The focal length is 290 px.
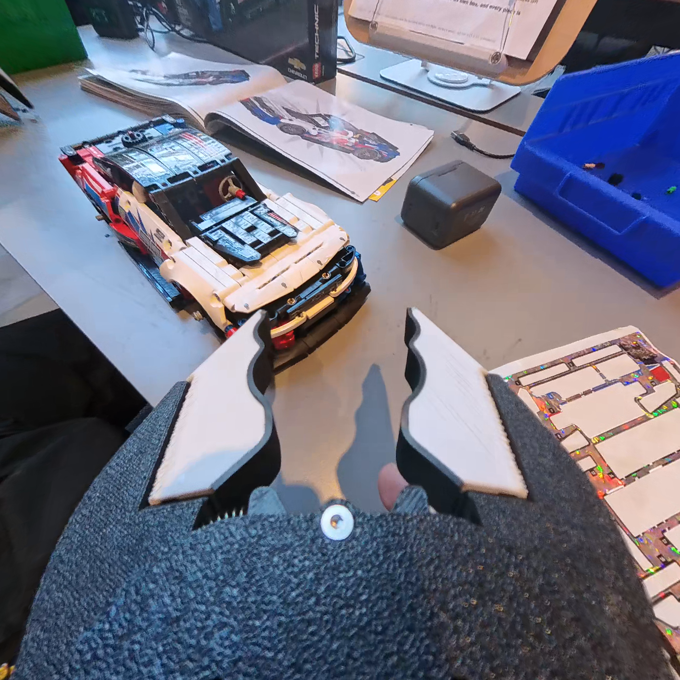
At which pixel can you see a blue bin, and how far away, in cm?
(607, 158), 39.5 cm

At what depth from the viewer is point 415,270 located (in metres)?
0.27

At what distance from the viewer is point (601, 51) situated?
1.23 meters

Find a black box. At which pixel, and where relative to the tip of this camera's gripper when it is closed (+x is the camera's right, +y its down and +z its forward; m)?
(449, 202), offset (0.096, -0.107, 0.097)

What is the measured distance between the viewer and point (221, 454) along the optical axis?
0.07 metres

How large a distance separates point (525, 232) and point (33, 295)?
5.113ft

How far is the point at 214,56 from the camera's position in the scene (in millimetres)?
548

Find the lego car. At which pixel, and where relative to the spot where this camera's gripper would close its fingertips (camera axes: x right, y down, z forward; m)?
[220, 235], offset (-0.083, -0.059, 0.048)

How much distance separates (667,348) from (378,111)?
47.8 cm

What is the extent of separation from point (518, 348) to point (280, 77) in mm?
545

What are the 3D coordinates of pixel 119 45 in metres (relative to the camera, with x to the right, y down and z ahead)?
(-0.435, -0.580, 0.562)

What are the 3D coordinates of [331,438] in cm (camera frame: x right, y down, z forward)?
(-0.5, 6.4, 18.6)

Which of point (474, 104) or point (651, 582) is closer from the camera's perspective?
point (651, 582)

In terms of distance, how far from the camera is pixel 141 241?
0.770 feet

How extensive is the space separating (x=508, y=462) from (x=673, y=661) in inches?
7.26

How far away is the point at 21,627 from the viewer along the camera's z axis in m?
0.20

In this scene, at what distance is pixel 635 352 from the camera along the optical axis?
229mm

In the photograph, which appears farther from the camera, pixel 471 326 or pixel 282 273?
pixel 471 326

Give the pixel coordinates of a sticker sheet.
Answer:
(607, 434)

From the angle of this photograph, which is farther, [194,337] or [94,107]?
[94,107]

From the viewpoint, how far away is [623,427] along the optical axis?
196 millimetres
